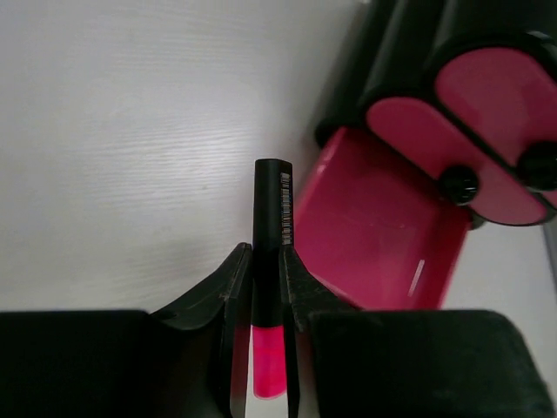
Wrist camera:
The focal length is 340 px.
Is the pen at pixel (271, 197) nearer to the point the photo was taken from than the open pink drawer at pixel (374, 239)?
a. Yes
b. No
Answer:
a
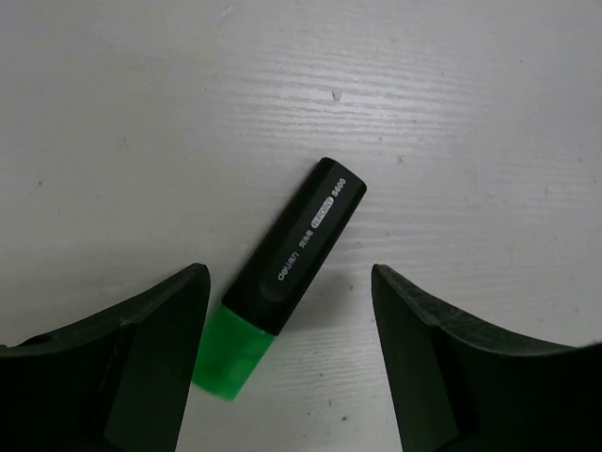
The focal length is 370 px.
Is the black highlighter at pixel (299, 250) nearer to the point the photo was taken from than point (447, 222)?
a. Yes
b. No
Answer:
a
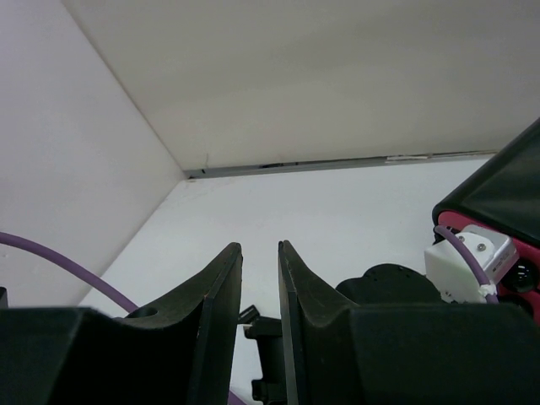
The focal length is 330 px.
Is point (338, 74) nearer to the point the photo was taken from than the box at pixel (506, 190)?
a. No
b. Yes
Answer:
a
